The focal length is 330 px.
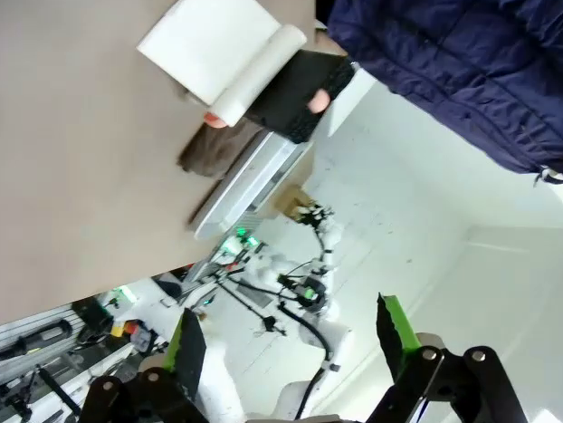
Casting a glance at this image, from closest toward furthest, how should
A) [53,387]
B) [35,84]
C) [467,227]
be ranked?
1. [35,84]
2. [53,387]
3. [467,227]

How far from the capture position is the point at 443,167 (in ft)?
11.027

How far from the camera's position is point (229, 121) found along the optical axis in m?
0.283

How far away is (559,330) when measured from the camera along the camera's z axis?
149.7 cm

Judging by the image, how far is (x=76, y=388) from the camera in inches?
33.09

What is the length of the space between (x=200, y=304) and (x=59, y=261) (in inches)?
102.31

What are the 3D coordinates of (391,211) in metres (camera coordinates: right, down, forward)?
(1.428, -0.009, 4.088)

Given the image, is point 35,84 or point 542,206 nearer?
point 35,84

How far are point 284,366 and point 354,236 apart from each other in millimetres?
1900

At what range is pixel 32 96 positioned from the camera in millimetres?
174

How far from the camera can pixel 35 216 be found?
0.833ft

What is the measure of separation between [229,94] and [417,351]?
0.831ft

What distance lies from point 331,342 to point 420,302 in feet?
10.769

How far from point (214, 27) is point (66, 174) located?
0.633ft

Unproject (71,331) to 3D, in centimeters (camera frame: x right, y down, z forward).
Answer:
(-58.6, 32.4, 73.2)

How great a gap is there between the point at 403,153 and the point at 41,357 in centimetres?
405.1

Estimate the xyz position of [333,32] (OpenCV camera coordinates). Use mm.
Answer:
(100, -354, 575)

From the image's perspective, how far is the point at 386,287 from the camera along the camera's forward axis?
3.964 meters

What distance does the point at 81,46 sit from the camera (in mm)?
186

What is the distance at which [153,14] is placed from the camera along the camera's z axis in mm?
224

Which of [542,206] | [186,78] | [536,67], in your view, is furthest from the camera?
[542,206]

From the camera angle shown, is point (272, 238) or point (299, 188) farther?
point (272, 238)

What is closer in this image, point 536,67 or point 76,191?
point 76,191
